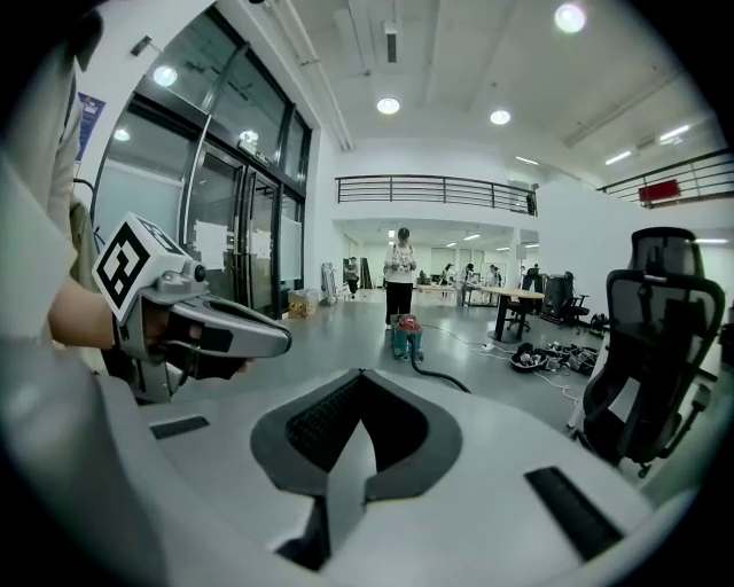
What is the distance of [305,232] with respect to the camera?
3.777m

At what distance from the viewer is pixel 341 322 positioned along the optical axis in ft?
10.348

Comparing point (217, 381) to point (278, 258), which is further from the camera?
point (278, 258)

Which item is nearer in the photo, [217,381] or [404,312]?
[217,381]

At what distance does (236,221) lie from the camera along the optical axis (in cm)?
196.7

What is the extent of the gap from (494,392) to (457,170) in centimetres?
551.8

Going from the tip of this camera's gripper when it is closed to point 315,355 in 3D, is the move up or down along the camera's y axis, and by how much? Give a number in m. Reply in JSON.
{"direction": "down", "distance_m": 0.768}

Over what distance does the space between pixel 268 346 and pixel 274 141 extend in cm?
391.5

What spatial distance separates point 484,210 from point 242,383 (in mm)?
6039

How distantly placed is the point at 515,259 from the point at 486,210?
1.640 metres

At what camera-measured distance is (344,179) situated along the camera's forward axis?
4720 millimetres

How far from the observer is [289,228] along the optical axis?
3332mm

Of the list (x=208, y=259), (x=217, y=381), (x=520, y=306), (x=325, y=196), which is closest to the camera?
(x=217, y=381)

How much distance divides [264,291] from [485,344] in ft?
11.393

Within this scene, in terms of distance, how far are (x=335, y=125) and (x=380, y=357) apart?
17.833ft

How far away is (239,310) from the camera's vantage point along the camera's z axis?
0.169 meters

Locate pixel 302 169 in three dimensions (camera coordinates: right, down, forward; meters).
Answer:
(-1.417, -2.798, 3.577)

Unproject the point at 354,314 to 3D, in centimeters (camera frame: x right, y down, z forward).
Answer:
(-14.7, 62.1, 374.4)

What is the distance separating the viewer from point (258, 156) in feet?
6.580

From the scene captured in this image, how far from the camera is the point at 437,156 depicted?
4204mm

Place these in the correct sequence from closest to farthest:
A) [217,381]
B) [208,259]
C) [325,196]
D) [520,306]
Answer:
[217,381]
[208,259]
[520,306]
[325,196]

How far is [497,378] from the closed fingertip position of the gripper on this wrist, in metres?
2.023

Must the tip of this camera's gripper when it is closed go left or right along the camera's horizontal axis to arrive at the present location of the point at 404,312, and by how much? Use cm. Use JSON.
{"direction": "right", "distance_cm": 70.3}

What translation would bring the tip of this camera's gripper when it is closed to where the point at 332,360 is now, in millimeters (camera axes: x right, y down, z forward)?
(-325, 782, 1740)

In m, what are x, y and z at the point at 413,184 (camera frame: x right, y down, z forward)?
(1.470, -2.905, 4.419)

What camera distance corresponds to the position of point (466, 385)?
1.320 m

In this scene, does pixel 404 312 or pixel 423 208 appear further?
pixel 423 208
